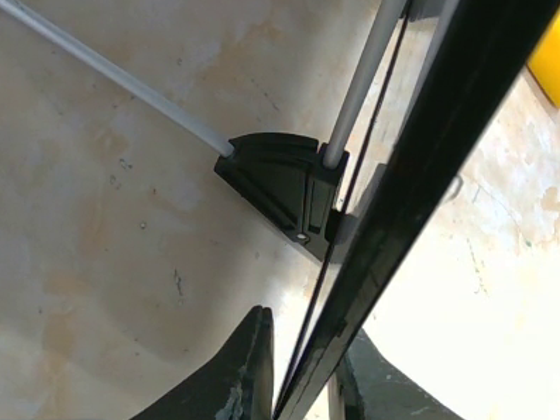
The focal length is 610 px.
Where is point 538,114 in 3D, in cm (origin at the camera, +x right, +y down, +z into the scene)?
(17.0, -6.2, 39.8)

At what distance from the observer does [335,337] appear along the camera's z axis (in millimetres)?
85

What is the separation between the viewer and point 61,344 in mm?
160

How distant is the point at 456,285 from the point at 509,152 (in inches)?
4.46

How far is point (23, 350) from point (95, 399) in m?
0.02

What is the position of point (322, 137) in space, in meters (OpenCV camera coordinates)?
(0.017, -0.029, 0.248)

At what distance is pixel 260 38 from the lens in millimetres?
241

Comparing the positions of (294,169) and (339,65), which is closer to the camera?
(294,169)

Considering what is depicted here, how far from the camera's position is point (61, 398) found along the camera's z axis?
6.12 inches

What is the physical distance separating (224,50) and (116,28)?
0.04 m

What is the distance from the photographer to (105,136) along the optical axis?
7.31 inches

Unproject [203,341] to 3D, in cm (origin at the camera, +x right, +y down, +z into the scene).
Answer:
(-2.3, 4.1, 18.7)

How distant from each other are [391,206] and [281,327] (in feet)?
0.50

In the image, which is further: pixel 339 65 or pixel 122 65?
pixel 339 65

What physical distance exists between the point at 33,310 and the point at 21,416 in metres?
0.03

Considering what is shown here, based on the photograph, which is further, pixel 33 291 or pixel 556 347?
pixel 556 347

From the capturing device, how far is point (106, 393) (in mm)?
163

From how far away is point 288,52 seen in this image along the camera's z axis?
0.25m

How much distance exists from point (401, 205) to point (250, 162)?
13.4 centimetres

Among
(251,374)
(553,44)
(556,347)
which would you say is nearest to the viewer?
(251,374)

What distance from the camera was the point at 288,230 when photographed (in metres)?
0.21

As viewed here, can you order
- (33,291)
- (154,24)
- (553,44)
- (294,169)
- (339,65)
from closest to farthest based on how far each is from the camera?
(33,291), (294,169), (154,24), (339,65), (553,44)

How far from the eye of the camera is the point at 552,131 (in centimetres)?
40.5
